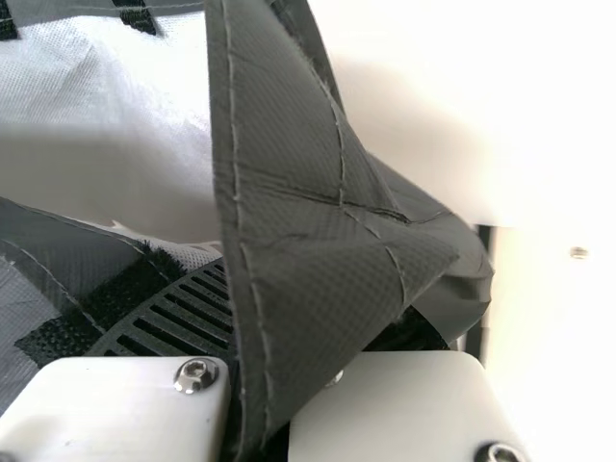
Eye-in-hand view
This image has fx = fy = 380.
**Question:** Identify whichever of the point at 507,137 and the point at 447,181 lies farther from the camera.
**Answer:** point at 447,181

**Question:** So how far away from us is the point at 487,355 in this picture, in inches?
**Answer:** 13.9

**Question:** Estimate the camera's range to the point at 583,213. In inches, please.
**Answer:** 13.9

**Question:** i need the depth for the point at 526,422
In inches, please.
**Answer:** 12.6

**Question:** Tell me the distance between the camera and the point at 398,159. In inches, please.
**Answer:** 14.5

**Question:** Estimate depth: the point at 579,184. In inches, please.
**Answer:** 12.7

